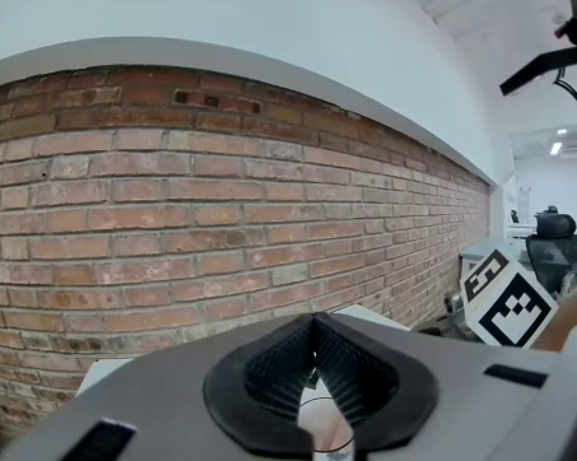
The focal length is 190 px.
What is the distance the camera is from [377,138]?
0.67 metres

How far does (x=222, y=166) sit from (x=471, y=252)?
1744 mm

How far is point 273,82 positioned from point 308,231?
419 mm

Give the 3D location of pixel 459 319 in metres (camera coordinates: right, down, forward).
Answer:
(0.162, 0.088, 0.134)

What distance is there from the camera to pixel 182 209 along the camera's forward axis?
415 millimetres

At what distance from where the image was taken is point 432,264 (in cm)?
91.3

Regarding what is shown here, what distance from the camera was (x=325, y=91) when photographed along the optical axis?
456 millimetres

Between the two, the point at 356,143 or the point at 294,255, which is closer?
the point at 294,255

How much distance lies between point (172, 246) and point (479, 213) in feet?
8.15

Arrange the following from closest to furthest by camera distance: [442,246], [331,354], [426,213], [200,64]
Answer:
[331,354]
[200,64]
[426,213]
[442,246]

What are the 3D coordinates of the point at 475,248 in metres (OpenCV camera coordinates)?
(1.613, 0.173, 1.215)

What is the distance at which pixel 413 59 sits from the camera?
593 millimetres

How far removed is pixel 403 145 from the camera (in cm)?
74.3

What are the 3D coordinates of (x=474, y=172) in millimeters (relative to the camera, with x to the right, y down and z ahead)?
(1609, -513, 1187)

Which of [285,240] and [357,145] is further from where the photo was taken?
[357,145]

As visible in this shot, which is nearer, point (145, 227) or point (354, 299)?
point (145, 227)

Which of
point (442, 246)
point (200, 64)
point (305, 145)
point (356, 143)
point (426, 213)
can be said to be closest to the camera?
point (200, 64)

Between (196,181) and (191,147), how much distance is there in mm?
83

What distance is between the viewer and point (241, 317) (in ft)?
1.57

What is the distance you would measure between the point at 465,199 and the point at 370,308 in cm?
138.2

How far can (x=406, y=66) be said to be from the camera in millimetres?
561

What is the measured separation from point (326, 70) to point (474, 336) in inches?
22.75

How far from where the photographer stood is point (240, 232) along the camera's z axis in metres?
0.47
